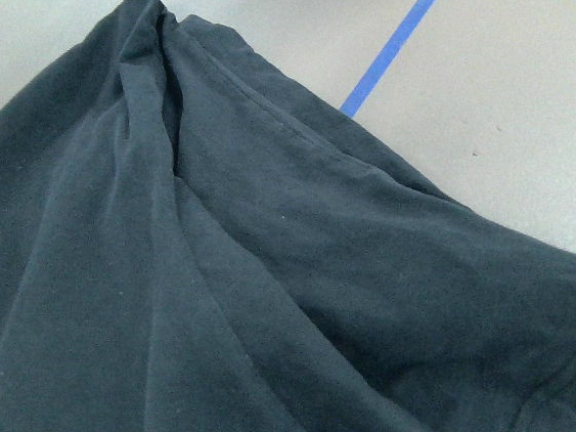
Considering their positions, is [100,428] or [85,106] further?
[85,106]

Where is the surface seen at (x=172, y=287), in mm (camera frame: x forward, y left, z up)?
(188, 46, -28)

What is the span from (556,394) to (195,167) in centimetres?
18.4

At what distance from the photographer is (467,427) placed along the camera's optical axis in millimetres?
180

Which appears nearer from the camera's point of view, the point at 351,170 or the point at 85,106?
the point at 351,170

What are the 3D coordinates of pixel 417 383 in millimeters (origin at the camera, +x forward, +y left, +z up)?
(186, -51, -65)

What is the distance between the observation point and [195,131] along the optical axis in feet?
0.82

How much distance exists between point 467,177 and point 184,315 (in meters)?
0.16

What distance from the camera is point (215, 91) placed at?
0.27 meters

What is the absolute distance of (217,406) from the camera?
0.17m

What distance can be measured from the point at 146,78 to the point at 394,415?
0.20 meters

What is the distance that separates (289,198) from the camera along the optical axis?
229 millimetres

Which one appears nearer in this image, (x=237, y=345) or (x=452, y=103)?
(x=237, y=345)

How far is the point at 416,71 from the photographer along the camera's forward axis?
281 mm

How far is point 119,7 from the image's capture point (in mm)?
290

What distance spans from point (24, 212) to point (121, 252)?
0.07 meters

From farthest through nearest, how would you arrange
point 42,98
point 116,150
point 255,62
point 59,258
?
point 255,62
point 42,98
point 116,150
point 59,258

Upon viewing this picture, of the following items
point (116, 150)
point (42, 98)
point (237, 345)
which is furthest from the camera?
point (42, 98)

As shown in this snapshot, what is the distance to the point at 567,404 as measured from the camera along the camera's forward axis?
0.18 m

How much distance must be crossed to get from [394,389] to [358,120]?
0.489ft

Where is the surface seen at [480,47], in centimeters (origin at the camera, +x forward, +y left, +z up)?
(28.2, -11.4, 10.0)

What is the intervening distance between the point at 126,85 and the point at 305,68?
11.0cm

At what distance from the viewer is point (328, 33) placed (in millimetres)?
306
